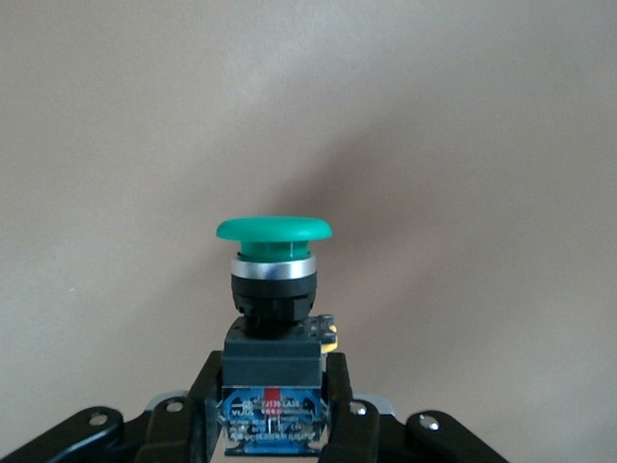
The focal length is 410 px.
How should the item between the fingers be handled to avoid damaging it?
Gently, by its sturdy housing
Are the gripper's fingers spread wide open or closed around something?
Closed around an object
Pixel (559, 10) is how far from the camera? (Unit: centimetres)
approx. 28.1 centimetres
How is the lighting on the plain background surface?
The light is soft and a little uneven, with a blurry shadow on the surface.
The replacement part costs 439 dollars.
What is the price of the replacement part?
The replacement part costs 439 dollars.
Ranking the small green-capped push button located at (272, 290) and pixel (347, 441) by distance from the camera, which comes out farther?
the small green-capped push button located at (272, 290)
